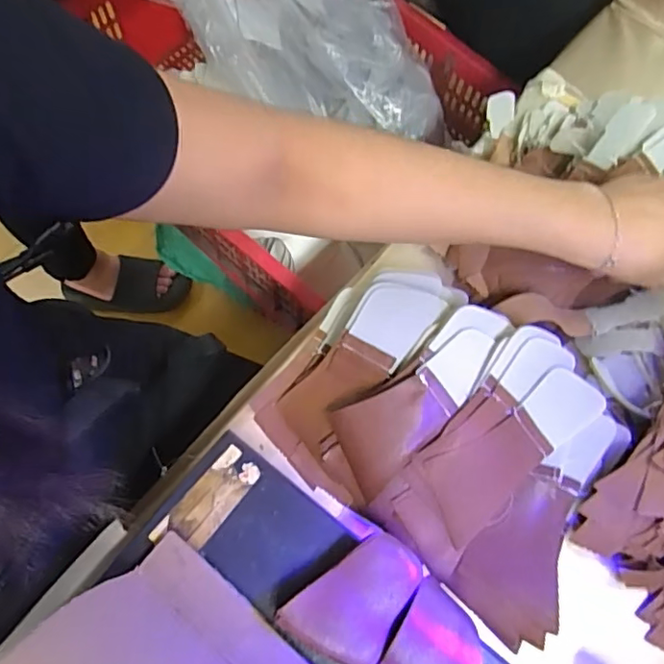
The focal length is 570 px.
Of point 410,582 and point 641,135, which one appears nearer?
point 410,582

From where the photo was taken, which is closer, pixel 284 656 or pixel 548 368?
pixel 284 656

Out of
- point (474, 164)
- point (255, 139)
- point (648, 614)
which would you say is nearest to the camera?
point (255, 139)

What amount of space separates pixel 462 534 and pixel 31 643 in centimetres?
26.7

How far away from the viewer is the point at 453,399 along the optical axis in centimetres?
39.1

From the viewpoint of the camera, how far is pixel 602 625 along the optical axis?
40.5cm

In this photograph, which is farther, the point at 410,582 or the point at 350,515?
the point at 350,515

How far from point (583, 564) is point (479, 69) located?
645 mm

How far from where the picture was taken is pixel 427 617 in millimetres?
352

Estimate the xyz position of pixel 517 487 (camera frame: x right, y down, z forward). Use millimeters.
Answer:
(130, 109, 402)

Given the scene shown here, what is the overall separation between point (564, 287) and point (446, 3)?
636 millimetres

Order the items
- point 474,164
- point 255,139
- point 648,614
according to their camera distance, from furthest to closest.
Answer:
point 648,614, point 474,164, point 255,139

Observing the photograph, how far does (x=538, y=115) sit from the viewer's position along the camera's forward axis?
1.707 ft

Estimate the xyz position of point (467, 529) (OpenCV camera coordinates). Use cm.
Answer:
(9.4, 13.7, 39.8)

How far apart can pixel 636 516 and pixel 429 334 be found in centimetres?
18.0

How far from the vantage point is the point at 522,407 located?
0.401 metres

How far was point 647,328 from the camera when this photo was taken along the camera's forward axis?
1.463 ft

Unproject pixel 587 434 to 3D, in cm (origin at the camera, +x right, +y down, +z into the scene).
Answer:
(18.2, 7.3, 41.0)

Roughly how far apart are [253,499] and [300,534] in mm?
40

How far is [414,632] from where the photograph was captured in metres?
0.346

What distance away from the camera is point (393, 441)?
0.386 meters

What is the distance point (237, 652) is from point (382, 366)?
204 mm

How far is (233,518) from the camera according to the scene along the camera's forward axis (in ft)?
1.275
